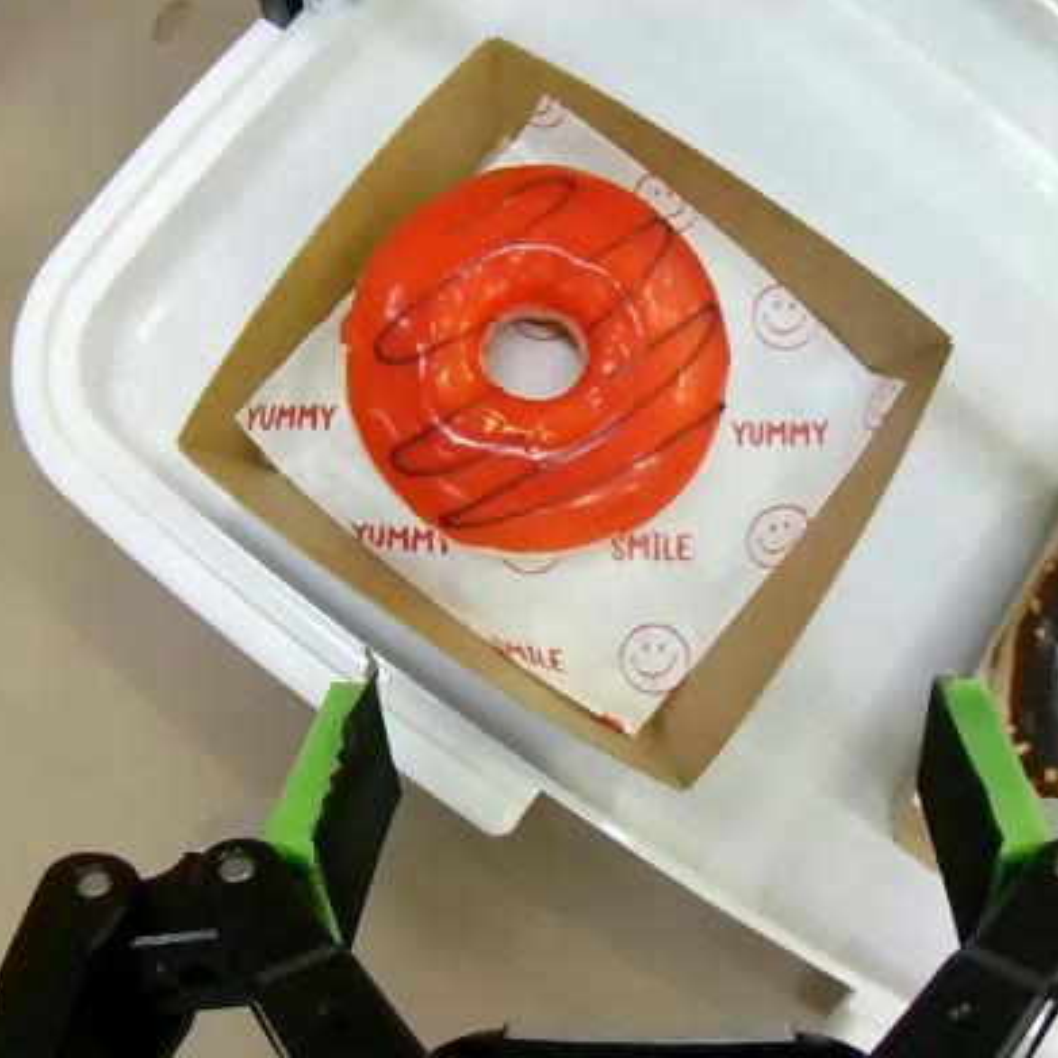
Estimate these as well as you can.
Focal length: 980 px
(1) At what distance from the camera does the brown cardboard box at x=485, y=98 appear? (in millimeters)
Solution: Approx. 240mm
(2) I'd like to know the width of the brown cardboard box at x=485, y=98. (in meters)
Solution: Approx. 0.147m
